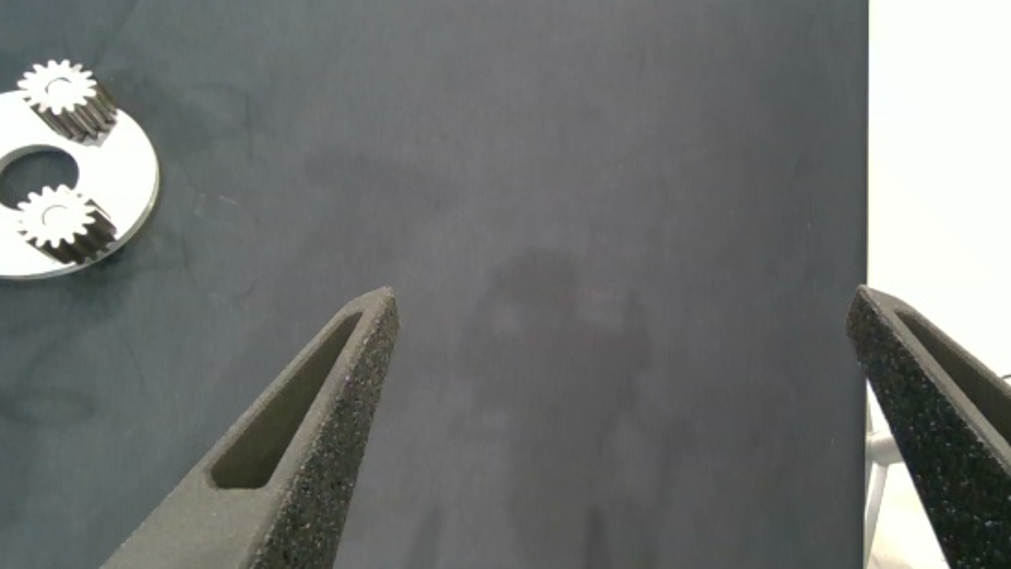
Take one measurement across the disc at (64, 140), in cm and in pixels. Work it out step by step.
Real size ~ 13.3 cm
Edges: (64, 60), (64, 272)
Apparent size = 272 - 60 = 212 px
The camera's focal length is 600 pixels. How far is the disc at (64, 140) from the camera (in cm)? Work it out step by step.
Distance = focal length * real size / apparent size = 600 * 13.3 / 212 = 37.6 cm
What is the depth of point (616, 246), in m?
0.462
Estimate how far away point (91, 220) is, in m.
0.359
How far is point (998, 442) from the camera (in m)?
0.083
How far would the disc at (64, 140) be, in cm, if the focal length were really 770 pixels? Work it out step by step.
Distance = focal length * real size / apparent size = 770 * 13.3 / 212 = 48.3 cm
